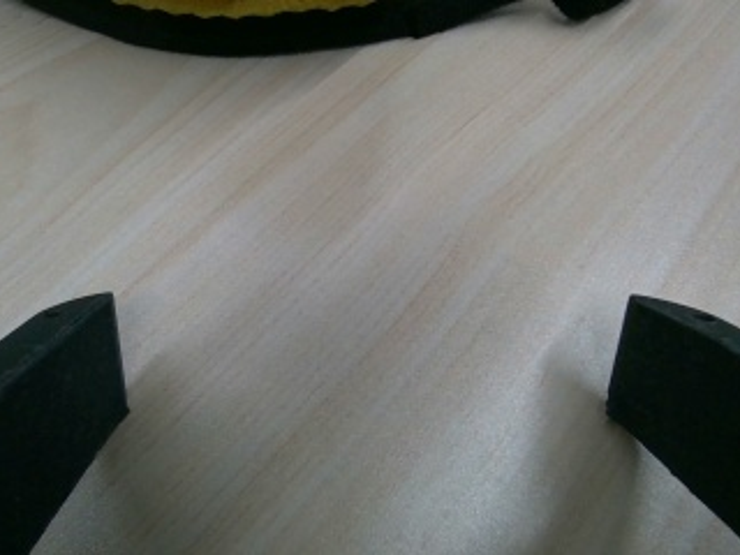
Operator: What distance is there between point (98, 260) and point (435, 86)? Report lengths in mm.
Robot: 95 millimeters
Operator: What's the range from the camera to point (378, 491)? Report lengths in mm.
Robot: 88 millimeters
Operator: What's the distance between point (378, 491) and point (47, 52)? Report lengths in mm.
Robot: 143 millimeters
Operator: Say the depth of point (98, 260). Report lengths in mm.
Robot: 103 millimeters
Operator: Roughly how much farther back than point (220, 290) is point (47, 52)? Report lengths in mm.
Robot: 28 millimeters
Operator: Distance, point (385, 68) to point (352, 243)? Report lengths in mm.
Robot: 57 millimeters
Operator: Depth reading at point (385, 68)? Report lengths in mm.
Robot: 137 millimeters
